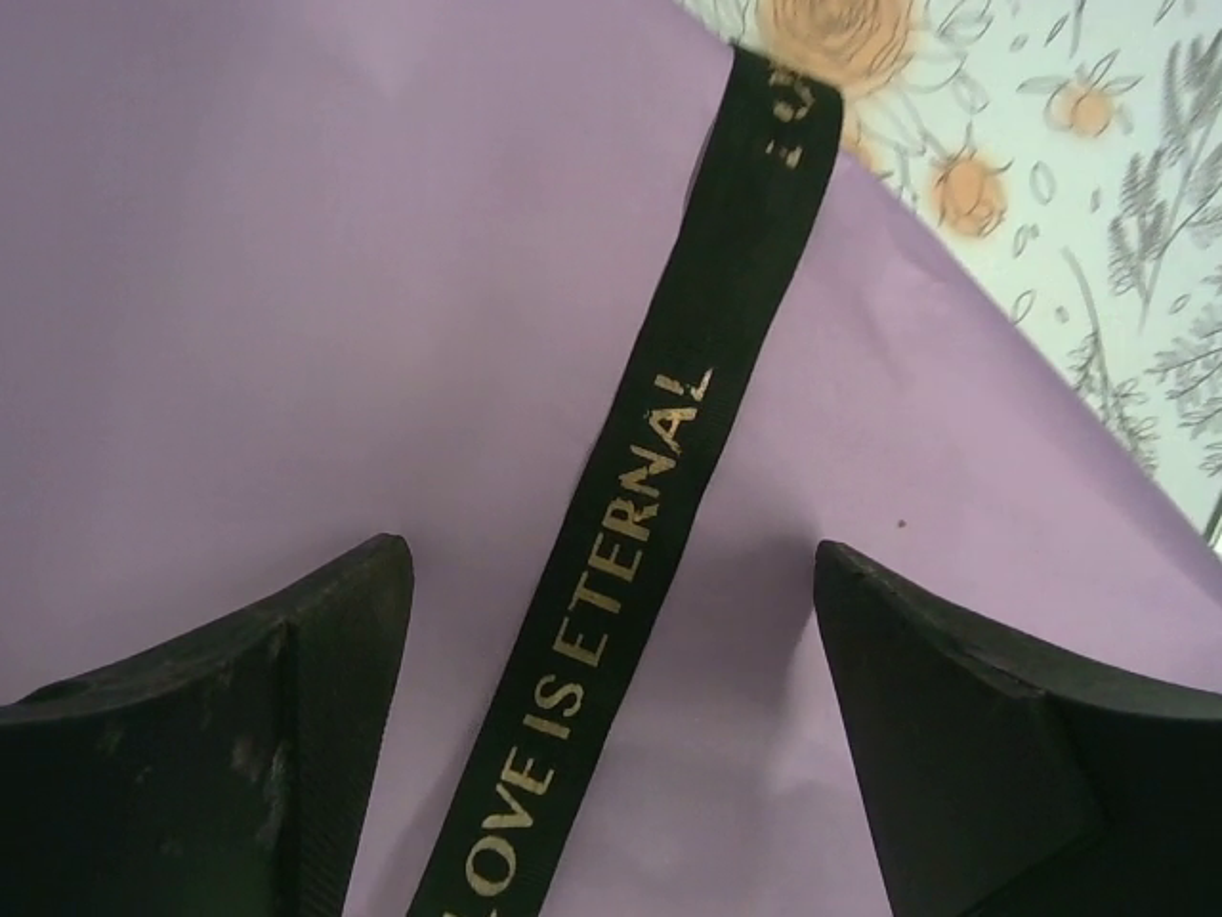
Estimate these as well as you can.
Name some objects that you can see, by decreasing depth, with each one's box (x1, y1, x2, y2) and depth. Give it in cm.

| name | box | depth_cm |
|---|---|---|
| black ribbon | [407, 50, 842, 917] | 14.1 |
| purple wrapping paper | [0, 0, 1222, 917] | 13.6 |

